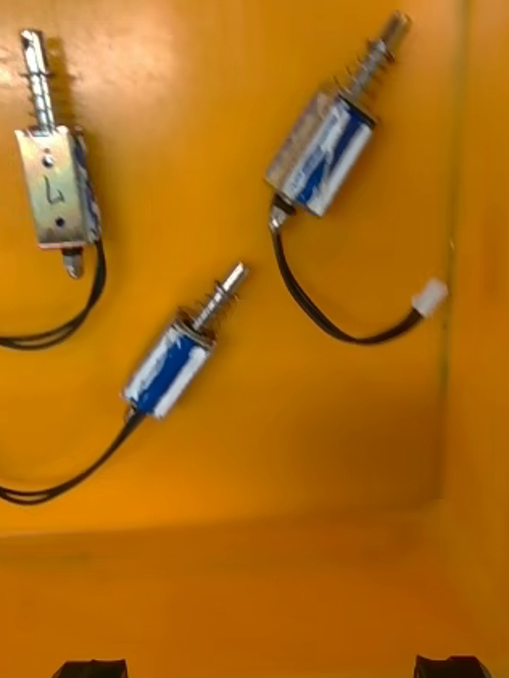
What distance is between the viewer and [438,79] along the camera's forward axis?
6.88 inches

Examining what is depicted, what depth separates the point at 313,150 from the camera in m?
0.165

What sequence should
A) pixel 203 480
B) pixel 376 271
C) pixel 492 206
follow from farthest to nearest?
pixel 203 480 → pixel 376 271 → pixel 492 206

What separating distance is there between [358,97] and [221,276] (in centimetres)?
6.2

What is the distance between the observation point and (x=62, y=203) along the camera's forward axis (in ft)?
0.548

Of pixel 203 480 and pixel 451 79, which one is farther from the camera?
pixel 203 480

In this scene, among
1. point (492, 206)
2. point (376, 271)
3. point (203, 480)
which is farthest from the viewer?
point (203, 480)

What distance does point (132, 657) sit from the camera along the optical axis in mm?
169

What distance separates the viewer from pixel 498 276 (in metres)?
0.163

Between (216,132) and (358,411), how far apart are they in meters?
0.096

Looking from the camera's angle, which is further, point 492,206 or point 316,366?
point 316,366

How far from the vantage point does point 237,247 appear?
188mm

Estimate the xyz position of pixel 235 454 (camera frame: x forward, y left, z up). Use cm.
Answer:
(21.0, 0.6, -3.9)

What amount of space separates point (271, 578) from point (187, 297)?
92mm

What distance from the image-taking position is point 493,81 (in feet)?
0.524

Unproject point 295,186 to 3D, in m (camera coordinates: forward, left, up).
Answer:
(0.167, -0.011, 0.040)

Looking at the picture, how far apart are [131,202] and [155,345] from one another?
0.041 metres

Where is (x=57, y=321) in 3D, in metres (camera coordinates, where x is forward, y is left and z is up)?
(0.194, 0.060, 0.005)

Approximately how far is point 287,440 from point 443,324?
0.206 ft

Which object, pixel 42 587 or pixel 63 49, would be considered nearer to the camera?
pixel 63 49

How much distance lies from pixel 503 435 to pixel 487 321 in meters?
0.031

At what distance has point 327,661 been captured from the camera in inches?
6.42

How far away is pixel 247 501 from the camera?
0.216m
